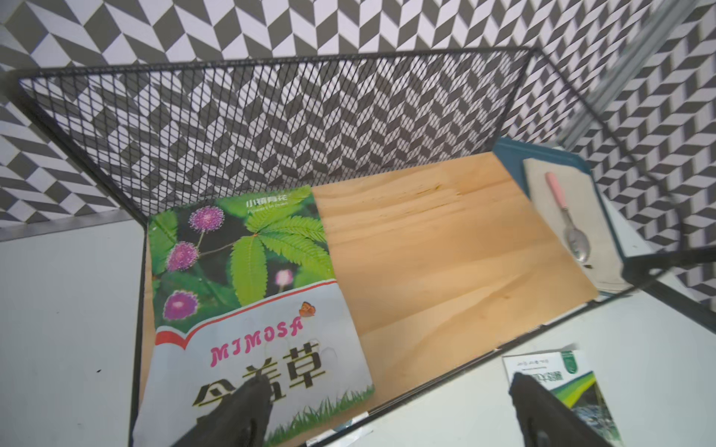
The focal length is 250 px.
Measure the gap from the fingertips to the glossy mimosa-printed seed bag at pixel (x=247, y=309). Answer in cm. About 8.8 cm.
